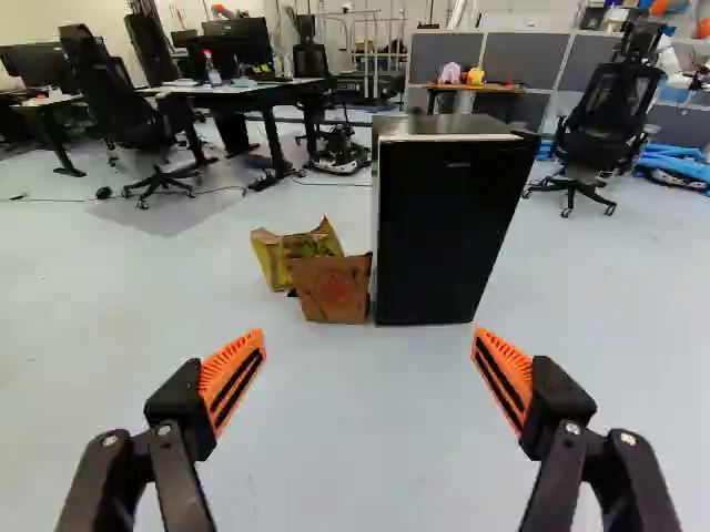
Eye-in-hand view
What depth does the camera see pixel column 219, row 220 at? Answer: The camera sees pixel column 219, row 220 at a depth of 2.03 m.
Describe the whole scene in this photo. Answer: This is an indoor workspace with a smooth pale floor, where a black box-shaped appliance stands near the middle with two bags or packages beside it. Behind it are desks with monitors, several black office chairs and grey partition panels. Two dark gripper fingers with orange tips reach in from the bottom of the view.
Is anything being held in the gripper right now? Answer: No, the gripper is open and nothing is between its fingers.
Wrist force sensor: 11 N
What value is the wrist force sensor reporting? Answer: The wrist force sensor is reporting 11 N.
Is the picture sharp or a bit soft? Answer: The picture is a bit soft, with fine details in the background looking smeared.
I'm trying to figure out if the office chair at column 604, row 129 or the small black fridge at column 450, row 239 is closer to the camera. Which? Answer: Between the small black fridge at column 450, row 239 and the office chair at column 604, row 129, the nearer to the camera turns out to be the small black fridge.
